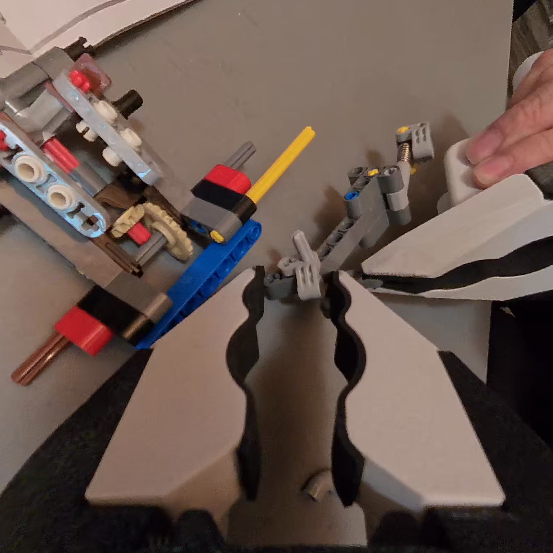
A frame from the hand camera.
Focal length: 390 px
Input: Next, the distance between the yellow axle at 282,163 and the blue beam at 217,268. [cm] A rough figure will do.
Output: 5 centimetres.
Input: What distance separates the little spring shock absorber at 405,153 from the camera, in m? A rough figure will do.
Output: 0.17 metres.
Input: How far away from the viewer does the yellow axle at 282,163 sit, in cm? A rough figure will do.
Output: 14 centimetres.
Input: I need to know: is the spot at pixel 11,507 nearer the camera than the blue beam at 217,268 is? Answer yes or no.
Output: Yes.
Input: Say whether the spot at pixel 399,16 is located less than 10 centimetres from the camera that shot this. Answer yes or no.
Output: No.
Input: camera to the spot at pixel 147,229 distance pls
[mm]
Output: 128 millimetres.
